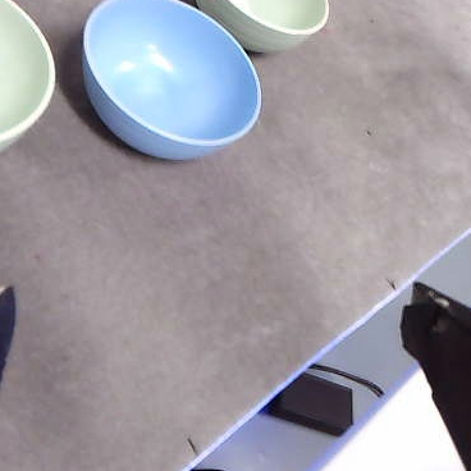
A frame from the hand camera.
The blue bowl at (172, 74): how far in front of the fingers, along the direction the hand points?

Measured along the approach axis, the fingertips are short of the blue bowl at (172, 74) by 367 mm.

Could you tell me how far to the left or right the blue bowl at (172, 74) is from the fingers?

The lateral offset of the blue bowl at (172, 74) from the gripper fingertips is 34 mm to the left.

